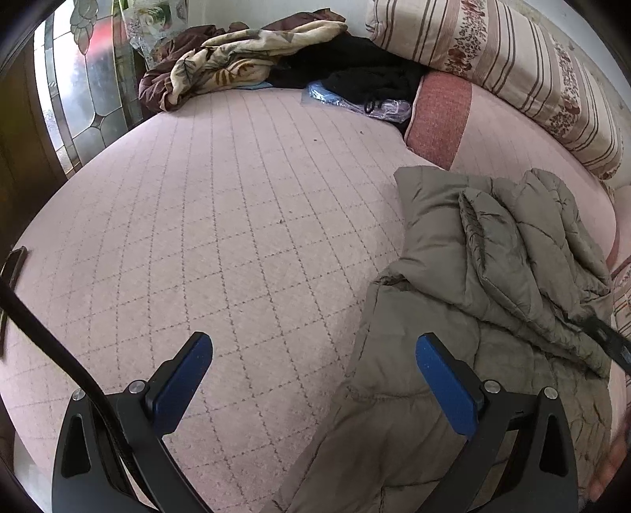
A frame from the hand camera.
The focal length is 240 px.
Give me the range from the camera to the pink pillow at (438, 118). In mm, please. Around 387 millimetres
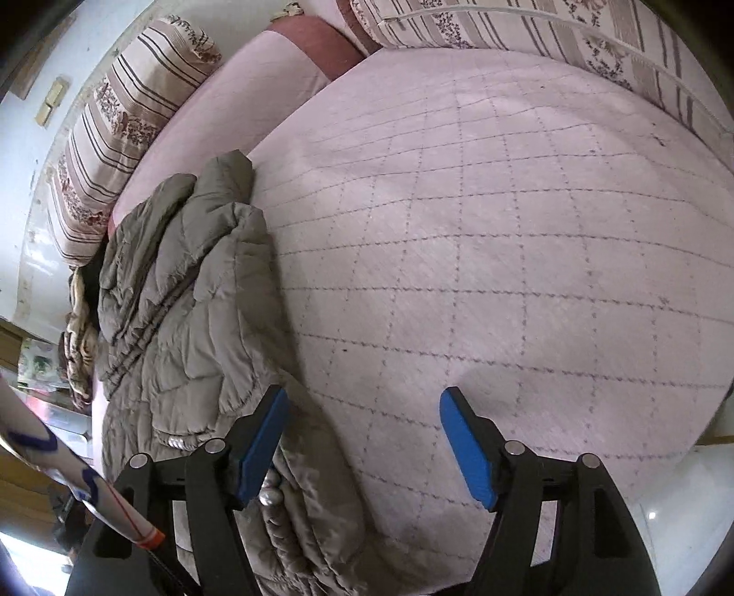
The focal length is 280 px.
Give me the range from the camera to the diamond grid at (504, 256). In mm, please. Around 134 millimetres
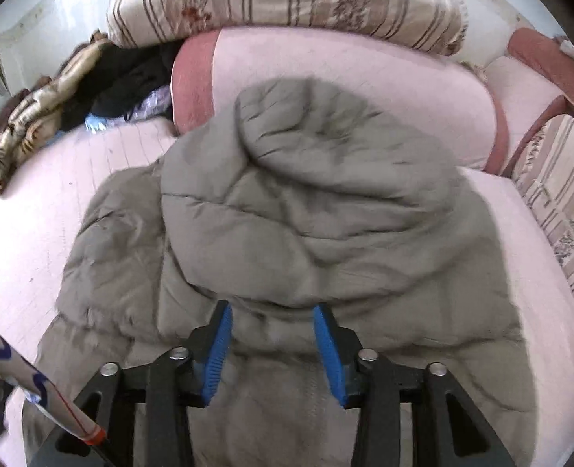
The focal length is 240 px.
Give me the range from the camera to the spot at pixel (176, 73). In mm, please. Around 374 millimetres
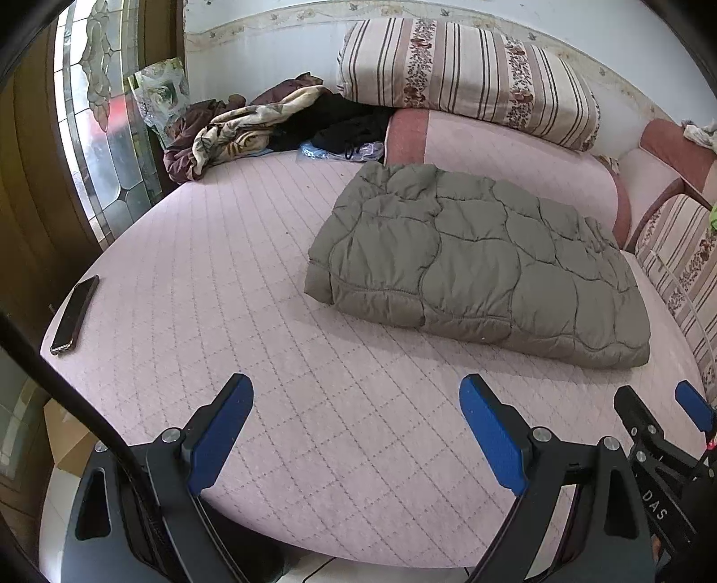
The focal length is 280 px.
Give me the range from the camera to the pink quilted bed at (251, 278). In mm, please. Around 368 millimetres
